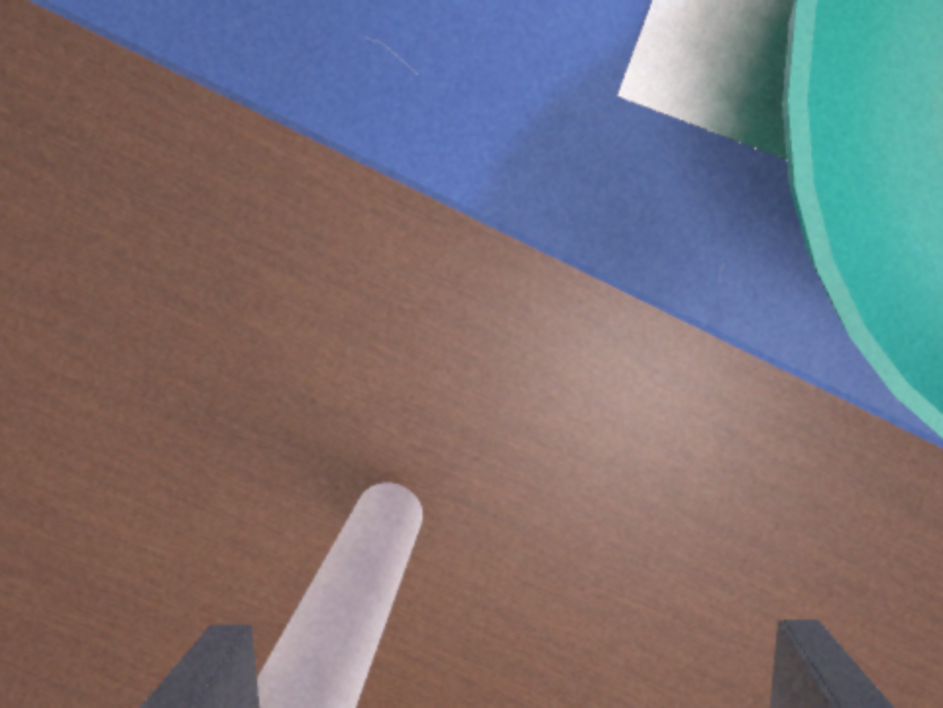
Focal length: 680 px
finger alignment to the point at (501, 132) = left 3 mm; up 86 mm
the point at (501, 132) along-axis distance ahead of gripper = 79 mm
